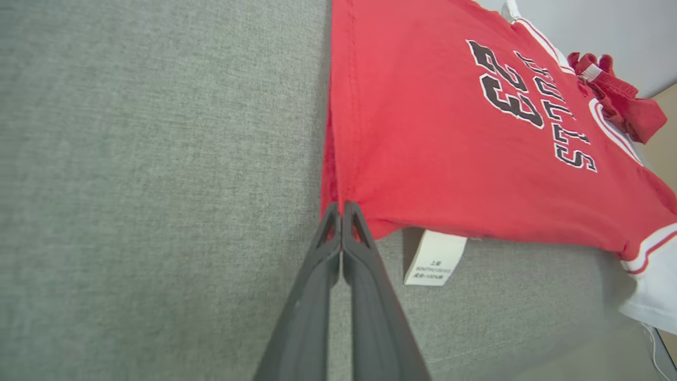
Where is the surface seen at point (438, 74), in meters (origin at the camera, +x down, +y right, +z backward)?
(-0.081, 0.075, -0.192)

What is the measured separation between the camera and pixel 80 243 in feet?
0.262

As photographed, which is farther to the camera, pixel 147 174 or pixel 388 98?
pixel 388 98

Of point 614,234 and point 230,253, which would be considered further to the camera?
point 614,234

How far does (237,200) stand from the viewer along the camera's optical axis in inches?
4.17

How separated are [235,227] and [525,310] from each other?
6.98 inches

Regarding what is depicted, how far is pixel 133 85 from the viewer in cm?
10.3

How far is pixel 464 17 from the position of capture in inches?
10.43

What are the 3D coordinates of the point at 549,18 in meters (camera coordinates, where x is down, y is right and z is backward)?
(-0.398, 0.512, -0.592)

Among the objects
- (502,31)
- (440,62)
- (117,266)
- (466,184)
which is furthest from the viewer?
(502,31)

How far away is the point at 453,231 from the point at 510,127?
12.3 centimetres

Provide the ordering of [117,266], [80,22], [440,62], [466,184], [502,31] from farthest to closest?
1. [502,31]
2. [440,62]
3. [466,184]
4. [80,22]
5. [117,266]

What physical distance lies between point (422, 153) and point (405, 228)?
0.047 meters

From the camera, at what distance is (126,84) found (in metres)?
0.102

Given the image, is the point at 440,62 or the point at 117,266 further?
the point at 440,62

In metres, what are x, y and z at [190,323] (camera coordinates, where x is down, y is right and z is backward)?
(0.049, -0.052, -0.087)

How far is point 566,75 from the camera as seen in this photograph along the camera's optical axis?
1.127 feet

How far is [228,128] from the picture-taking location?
4.48 inches

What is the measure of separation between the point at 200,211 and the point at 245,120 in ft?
0.151

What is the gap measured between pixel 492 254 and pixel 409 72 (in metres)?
0.132

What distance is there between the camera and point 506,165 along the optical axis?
0.180 m

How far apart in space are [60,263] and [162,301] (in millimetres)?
33

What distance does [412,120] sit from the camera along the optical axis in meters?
0.161
